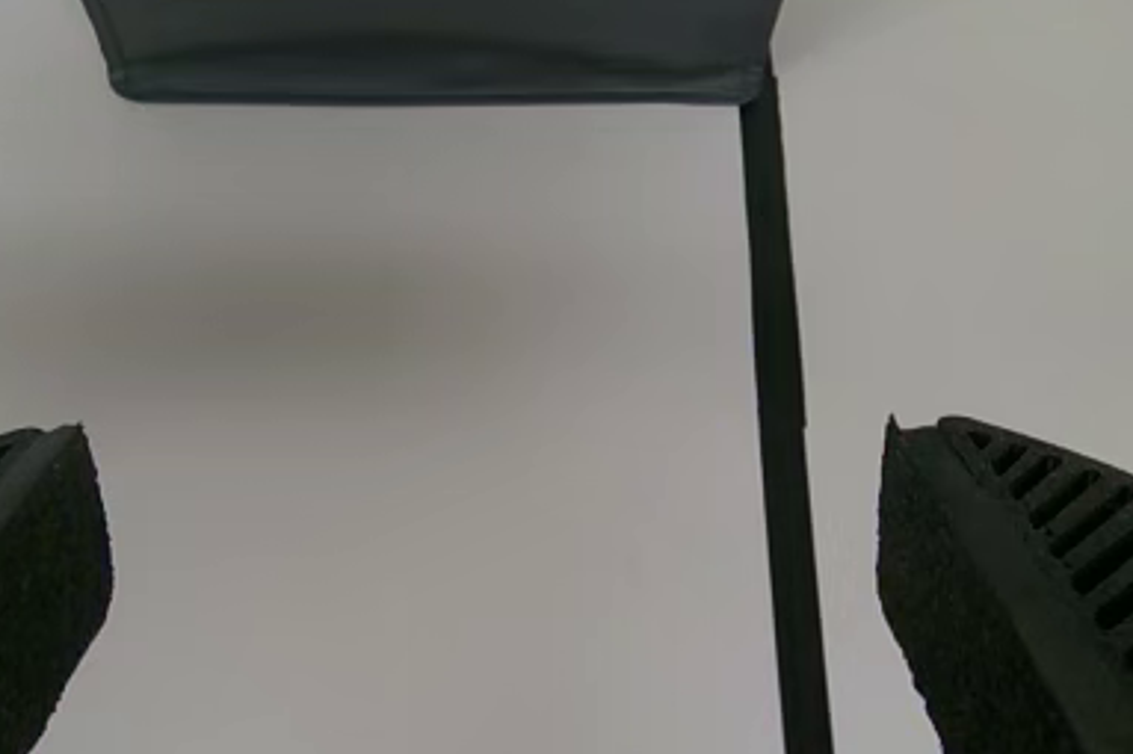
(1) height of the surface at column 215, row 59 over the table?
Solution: 2.2 cm
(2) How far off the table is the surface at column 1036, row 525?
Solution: 34.2 cm
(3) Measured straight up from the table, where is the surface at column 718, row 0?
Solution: 6.4 cm
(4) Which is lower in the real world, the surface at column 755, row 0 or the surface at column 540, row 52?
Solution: the surface at column 540, row 52
